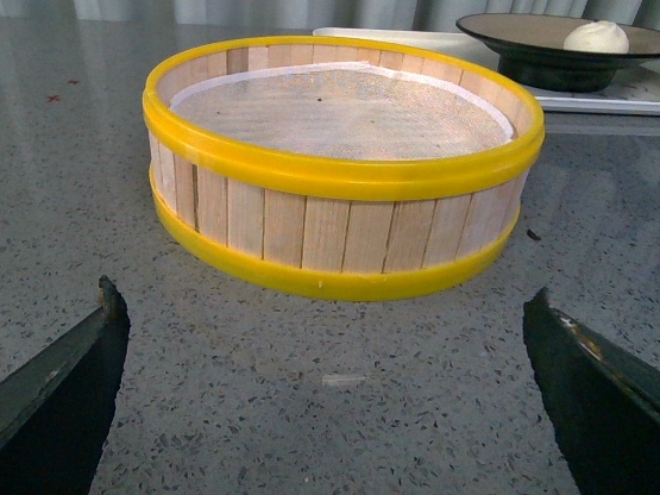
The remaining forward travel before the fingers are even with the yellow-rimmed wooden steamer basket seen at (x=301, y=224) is 9 centimeters.
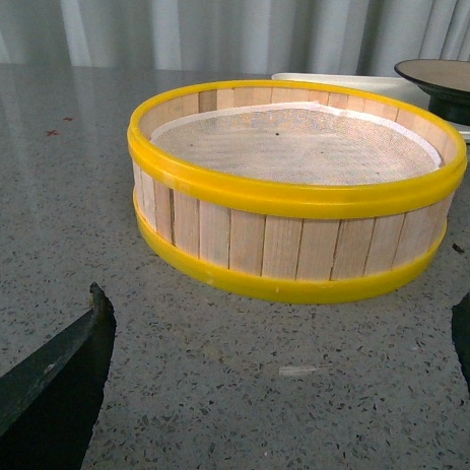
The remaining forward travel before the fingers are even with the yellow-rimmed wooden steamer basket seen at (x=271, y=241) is 9 centimeters.
